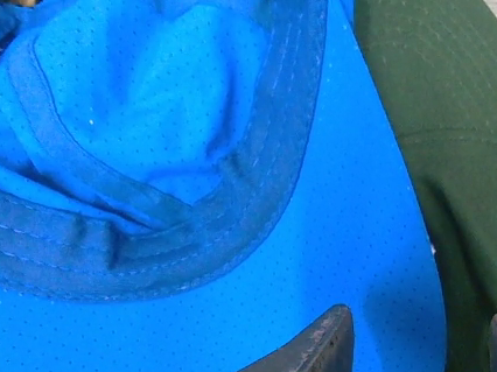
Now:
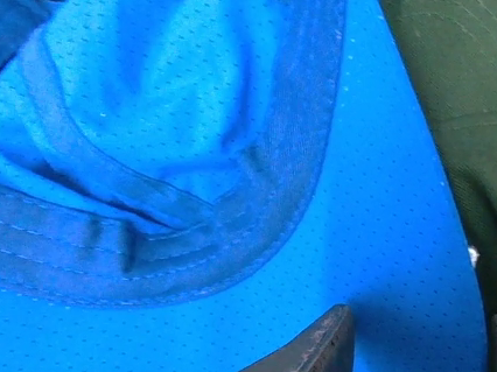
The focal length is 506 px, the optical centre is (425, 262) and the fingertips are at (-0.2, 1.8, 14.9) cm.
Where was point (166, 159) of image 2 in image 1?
[153, 163]
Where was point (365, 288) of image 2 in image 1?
[338, 280]
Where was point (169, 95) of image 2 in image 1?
[156, 106]
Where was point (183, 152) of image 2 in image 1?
[171, 157]
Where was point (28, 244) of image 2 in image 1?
[14, 242]
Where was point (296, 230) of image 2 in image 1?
[274, 229]
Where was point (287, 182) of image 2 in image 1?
[267, 186]
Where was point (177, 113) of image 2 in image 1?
[165, 123]
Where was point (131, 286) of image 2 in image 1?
[115, 281]
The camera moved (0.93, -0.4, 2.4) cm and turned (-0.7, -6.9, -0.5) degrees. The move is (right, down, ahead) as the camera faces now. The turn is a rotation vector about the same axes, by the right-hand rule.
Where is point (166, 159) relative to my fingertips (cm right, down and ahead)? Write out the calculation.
Same point in image 1: (153, 163)
Lens distortion: small
Without the rotation = (153, 163) rotated by (0.7, 6.9, 0.5) degrees = (227, 160)
Disparity in x = 227 - 166 = 61 px
Pixels from centre = 227 - 425 = -198 px
Depth = (focal length * move right - pixels from centre * move ahead) / disparity = (506 * 0.93 - (-198) * 2.4) / 61 = (470.58 - (-475.2)) / 61 = 945.78 / 61 = 15.5 cm
Right of the camera = (x - centre x) * depth / focal length = (166 - 425) * 15.5 / 506 = -7.9 cm
Down from the camera = (y - centre y) * depth / focal length = (159 - 262) * 15.5 / 506 = -3.2 cm
From the fingertips = (right, down, depth) - fingertips = (-7.9, -3.2, 15.5) - (-0.2, 1.8, 14.9) = (-7.7, -5.0, 0.6) cm
If I closed now, would that point be between the fingertips? no
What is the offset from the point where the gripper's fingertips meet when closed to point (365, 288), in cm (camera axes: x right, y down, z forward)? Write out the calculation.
Same point in image 1: (338, 280)
Lens distortion: small
Without the rotation = (338, 280) rotated by (0.7, 6.9, 0.5) degrees = (400, 273)
Disparity in x = 400 - 365 = 35 px
Pixels from centre = 400 - 425 = -25 px
Depth = (focal length * move right - pixels from centre * move ahead) / disparity = (506 * 0.93 - (-25) * 2.4) / 35 = (470.58 - (-60)) / 35 = 530.58 / 35 = 15.2 cm
Right of the camera = (x - centre x) * depth / focal length = (365 - 425) * 15.2 / 506 = -1.8 cm
Down from the camera = (y - centre y) * depth / focal length = (288 - 262) * 15.2 / 506 = 0.8 cm
From the fingertips = (right, down, depth) - fingertips = (-1.8, 0.8, 15.2) - (-0.2, 1.8, 14.9) = (-1.6, -1.0, 0.3) cm
If I closed now, would that point be between the fingertips? maybe
